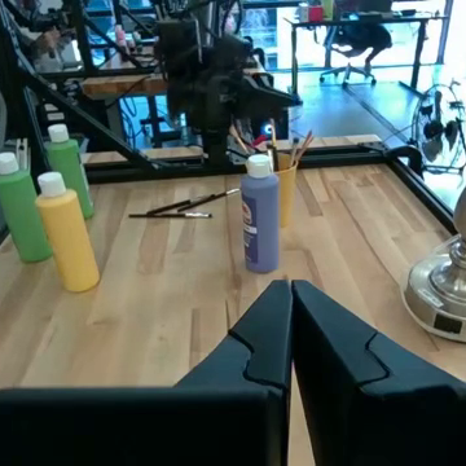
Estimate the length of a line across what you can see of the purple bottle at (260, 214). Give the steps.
Physical span: about 4.6 cm
Endpoints: (244, 214), (278, 214)
Span in the image = 278 - 244 = 34 px
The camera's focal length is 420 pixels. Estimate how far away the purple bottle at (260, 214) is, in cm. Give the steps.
Depth = focal length * physical span / span in the image = 420 * 4.6 / 34 = 56.8 cm
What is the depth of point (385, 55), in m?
4.423
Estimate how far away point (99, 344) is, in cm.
48.7
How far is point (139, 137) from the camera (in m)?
2.300
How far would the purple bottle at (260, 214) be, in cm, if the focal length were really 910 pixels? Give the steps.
Depth = focal length * physical span / span in the image = 910 * 4.6 / 34 = 123.1 cm
